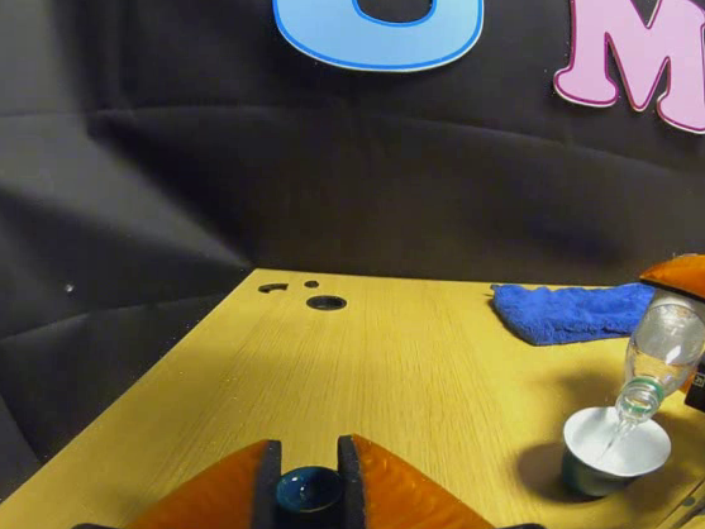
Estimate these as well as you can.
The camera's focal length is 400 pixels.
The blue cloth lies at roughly 44 centimeters from the camera.
